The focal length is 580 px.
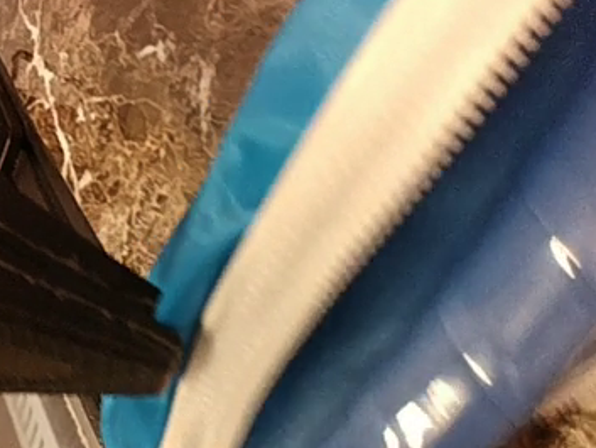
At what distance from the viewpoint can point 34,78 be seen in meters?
0.347

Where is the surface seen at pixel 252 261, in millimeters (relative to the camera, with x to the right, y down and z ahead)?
(-6, 5, 73)

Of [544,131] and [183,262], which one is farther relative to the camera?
[544,131]

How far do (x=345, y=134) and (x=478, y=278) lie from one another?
6.0cm

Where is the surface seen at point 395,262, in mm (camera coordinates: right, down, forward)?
(19, 7, 112)

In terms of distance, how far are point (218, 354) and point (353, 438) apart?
5.0 cm

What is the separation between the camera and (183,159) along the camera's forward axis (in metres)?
0.205

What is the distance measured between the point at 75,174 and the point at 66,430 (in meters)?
0.123

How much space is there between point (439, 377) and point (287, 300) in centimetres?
5.2

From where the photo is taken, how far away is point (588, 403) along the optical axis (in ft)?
0.322

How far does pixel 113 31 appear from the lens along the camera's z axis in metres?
0.270

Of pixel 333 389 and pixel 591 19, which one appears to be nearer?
pixel 591 19

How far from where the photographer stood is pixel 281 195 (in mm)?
67

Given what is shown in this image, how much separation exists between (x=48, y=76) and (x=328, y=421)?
11.64 inches

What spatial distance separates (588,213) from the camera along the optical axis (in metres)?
0.095

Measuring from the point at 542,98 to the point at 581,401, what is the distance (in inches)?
2.27

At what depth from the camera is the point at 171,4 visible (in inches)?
9.19

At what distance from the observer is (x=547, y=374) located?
99 millimetres

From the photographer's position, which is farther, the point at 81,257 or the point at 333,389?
the point at 333,389

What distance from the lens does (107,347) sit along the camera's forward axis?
7.9cm

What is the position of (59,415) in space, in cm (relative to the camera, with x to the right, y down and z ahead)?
(-10.8, 8.7, 23.8)
